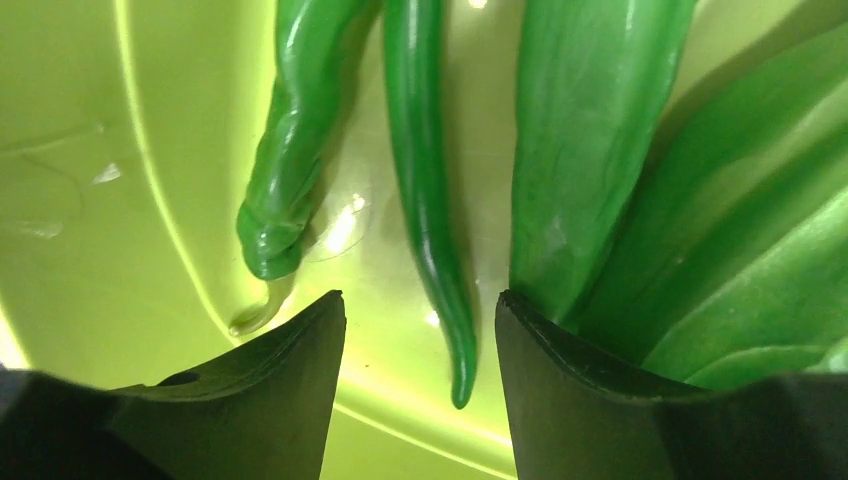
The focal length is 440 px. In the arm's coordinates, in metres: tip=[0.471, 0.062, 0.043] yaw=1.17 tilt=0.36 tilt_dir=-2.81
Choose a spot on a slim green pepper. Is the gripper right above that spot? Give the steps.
Slim green pepper: at (426, 201)
Where the gripper would land: (423, 289)
Gap right in the image: about 0.002 m
Gap up in the image: about 0.037 m
Image right, in the arm's axes = (cos(yaw), sin(yaw)) = (cos(1.17), sin(1.17)) = (0.390, 0.921)
Image up, in the arm's axes = (-sin(yaw), cos(yaw)) = (-0.921, 0.390)
Move = gap right * image right + gap up * image up = 0.002 * (0.390, 0.921) + 0.037 * (-0.921, 0.390) = (-0.033, 0.016) m
Target = tip + move = (0.471, 0.062) + (-0.033, 0.016) = (0.438, 0.078) m
Length of the move = sqrt((-0.033)^2 + 0.016^2) = 0.037 m
Lined up (within 0.02 m)? 0.037 >= 0.02, so no
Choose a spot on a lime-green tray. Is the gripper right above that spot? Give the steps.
Lime-green tray: at (100, 201)
Where the gripper would land: (423, 289)
Gap right in the image: about -0.081 m
Gap up in the image: about 0.044 m
Image right, in the arm's axes = (cos(yaw), sin(yaw)) = (cos(1.17), sin(1.17)) = (0.390, 0.921)
Image up, in the arm's axes = (-sin(yaw), cos(yaw)) = (-0.921, 0.390)
Move = gap right * image right + gap up * image up = -0.081 * (0.390, 0.921) + 0.044 * (-0.921, 0.390) = (-0.072, -0.057) m
Target = tip + move = (0.471, 0.062) + (-0.072, -0.057) = (0.399, 0.005) m
Length of the move = sqrt((-0.072)^2 + (-0.057)^2) = 0.092 m
Lined up (within 0.02 m)? 0.092 >= 0.02, so no
